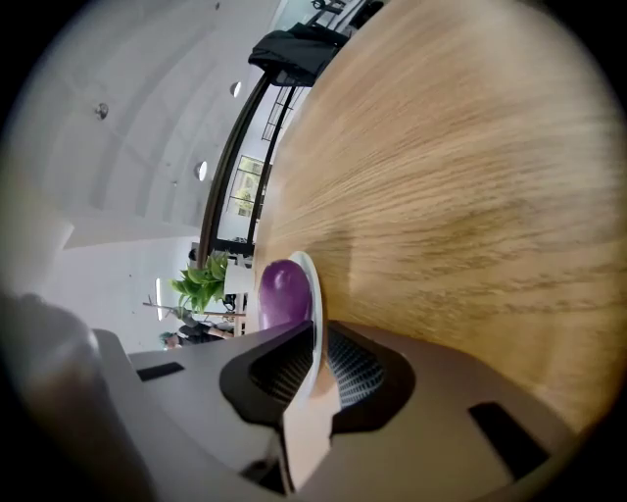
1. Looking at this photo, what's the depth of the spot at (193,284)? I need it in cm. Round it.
33cm, roughly.
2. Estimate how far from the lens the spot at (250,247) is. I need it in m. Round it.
Maybe 0.73m.
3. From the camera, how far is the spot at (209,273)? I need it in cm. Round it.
Looks like 37cm.
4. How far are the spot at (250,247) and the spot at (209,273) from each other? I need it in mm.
About 368mm, straight-line.
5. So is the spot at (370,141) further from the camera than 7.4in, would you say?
No
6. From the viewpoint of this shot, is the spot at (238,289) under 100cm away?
Yes
